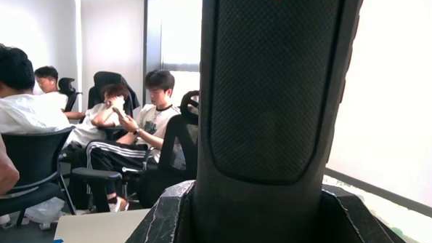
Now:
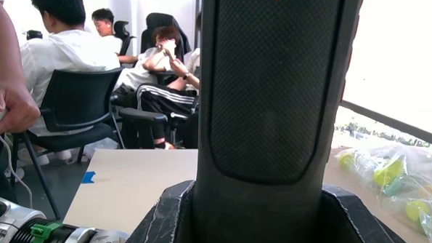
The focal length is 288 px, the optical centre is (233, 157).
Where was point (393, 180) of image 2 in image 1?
hidden
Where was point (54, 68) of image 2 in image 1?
[1, 132]
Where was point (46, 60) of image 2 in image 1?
out of view
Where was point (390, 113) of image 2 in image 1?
hidden
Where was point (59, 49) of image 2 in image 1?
[6, 113]
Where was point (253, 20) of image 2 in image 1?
on the gripper
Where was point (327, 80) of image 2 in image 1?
on the gripper
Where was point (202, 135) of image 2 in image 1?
on the gripper
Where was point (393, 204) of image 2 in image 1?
hidden
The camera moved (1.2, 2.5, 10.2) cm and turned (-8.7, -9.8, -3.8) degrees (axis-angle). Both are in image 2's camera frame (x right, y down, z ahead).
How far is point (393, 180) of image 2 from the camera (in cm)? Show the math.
Same point in image 1: hidden, so can't triangulate
Depth by eye ≈ 52.9 cm
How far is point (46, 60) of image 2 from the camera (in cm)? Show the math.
Same point in image 1: out of view, so can't triangulate
Depth by eye ≈ 125.7 cm
